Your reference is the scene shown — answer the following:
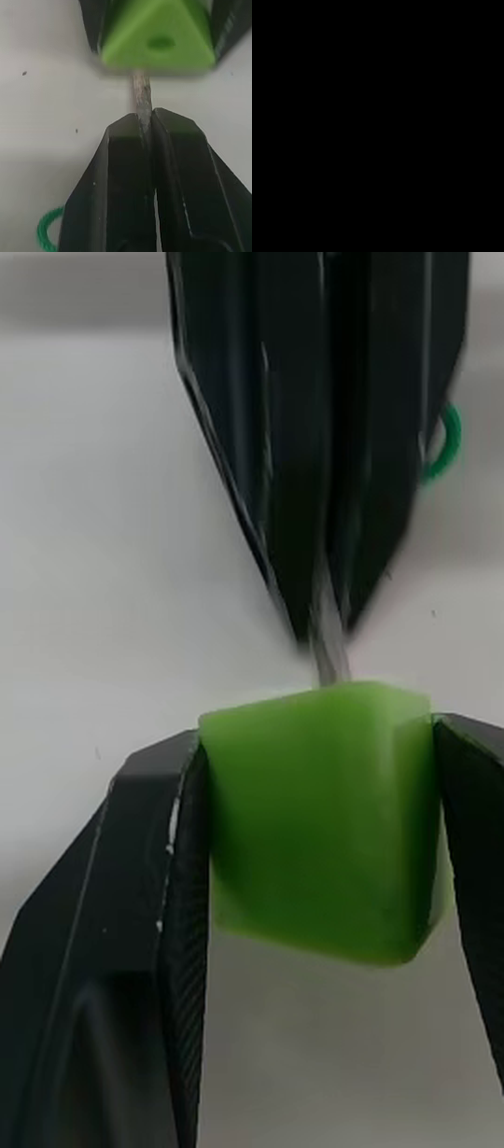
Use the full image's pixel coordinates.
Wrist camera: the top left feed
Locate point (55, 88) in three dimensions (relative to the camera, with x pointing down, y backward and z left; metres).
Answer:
(-0.010, -0.101, 0.020)

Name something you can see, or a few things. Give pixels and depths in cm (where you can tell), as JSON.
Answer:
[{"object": "green block", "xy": [159, 20], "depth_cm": 8.9}, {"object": "lace", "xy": [141, 102]}]

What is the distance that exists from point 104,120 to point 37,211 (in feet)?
0.094

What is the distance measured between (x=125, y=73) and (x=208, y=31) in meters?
0.026

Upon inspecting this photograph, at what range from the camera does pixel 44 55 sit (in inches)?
4.09

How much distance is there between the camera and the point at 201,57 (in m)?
0.097

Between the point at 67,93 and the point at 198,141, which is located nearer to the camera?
the point at 198,141

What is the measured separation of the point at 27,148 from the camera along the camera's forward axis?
0.313ft

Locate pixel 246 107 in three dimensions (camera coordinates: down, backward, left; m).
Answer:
(-0.005, -0.104, -0.034)

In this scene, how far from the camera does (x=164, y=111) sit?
98 millimetres

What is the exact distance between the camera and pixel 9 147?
0.095m

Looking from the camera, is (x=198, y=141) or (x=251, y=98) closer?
(x=198, y=141)

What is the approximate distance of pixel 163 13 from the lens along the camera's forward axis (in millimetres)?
88

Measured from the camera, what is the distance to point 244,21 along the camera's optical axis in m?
0.091

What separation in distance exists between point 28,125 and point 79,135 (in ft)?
0.046

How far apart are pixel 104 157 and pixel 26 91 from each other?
0.122 ft

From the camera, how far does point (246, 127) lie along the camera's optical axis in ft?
0.336
